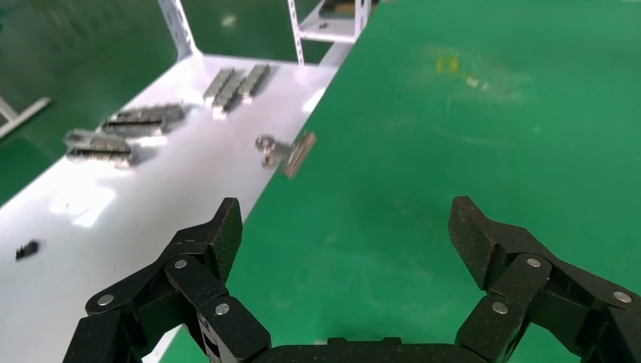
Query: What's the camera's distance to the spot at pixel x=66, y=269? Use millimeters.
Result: The depth is 497 millimeters.
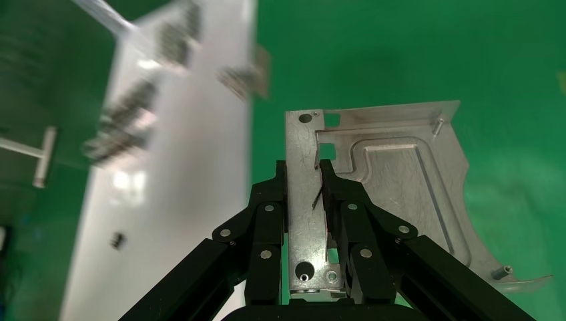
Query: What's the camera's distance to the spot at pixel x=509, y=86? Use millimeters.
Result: The depth is 302 millimeters.
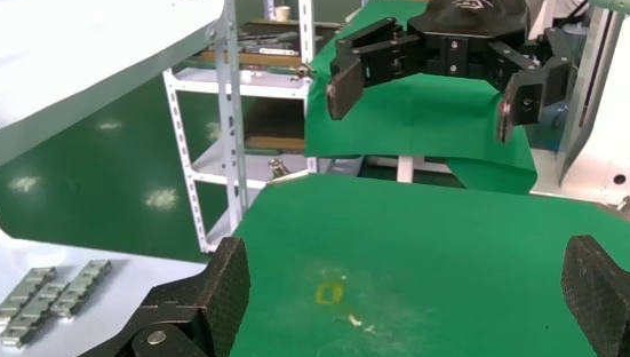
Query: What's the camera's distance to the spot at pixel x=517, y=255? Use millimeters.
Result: The depth is 676 millimeters.
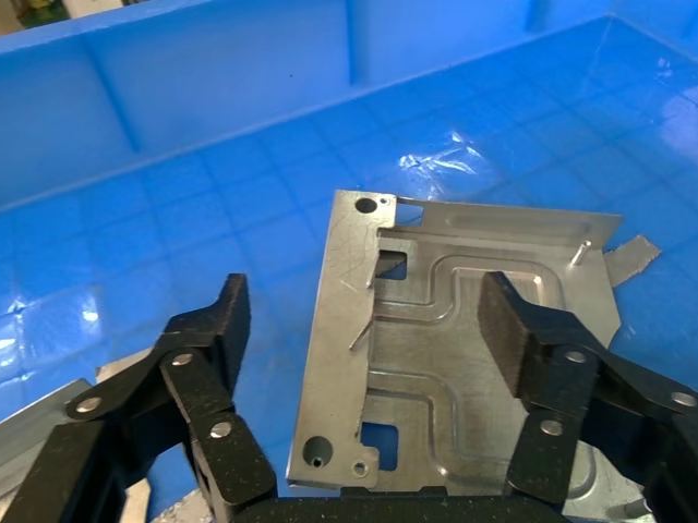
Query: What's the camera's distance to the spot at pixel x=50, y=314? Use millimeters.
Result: The depth is 301 millimeters.
